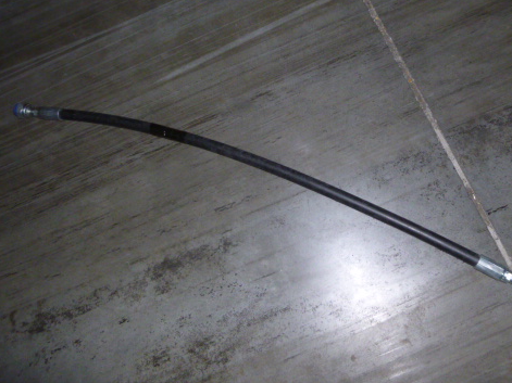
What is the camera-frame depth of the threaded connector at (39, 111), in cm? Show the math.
Edges: (12, 109), (60, 115)
Real size across the view ~ 6.5 cm
Size in pixels = sqrt((60 - 12)**2 + (115 - 109)**2) = 48 px
Focal length ~ 500 px
Depth = focal length * real size / size in pixels = 500 * 6.5 / 48 = 67.7 cm
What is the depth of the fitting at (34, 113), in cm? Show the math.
Edges: (13, 109), (60, 115)
Real size across the view ~ 6.5 cm
Size in pixels = sqrt((60 - 13)**2 + (115 - 109)**2) = 47 px
Depth = focal length * real size / size in pixels = 500 * 6.5 / 47 = 69.1 cm
